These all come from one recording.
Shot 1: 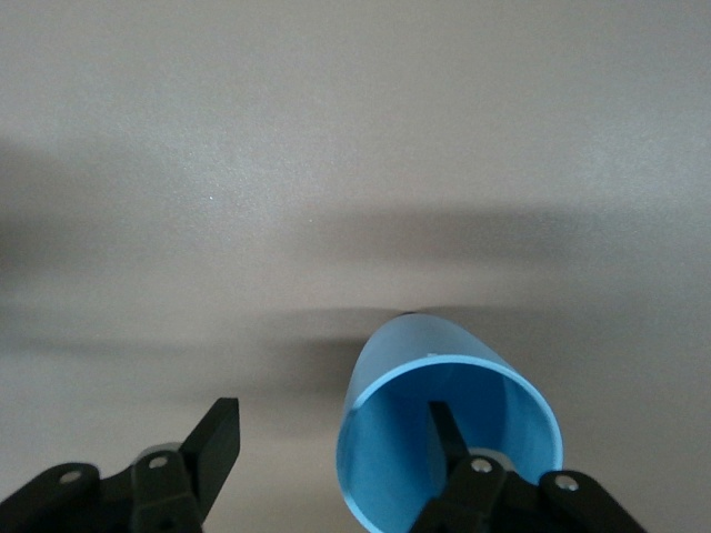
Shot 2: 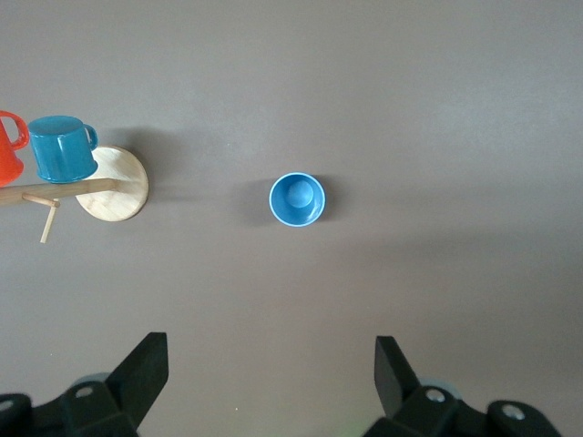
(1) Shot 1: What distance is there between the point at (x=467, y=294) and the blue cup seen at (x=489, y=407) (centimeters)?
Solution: 6.5
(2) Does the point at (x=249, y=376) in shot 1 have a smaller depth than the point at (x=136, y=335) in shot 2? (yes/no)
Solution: yes
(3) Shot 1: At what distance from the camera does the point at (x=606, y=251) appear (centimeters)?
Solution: 24.3
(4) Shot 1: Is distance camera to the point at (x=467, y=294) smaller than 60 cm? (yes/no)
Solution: yes
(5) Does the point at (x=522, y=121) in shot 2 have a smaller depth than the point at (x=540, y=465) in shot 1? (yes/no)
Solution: no
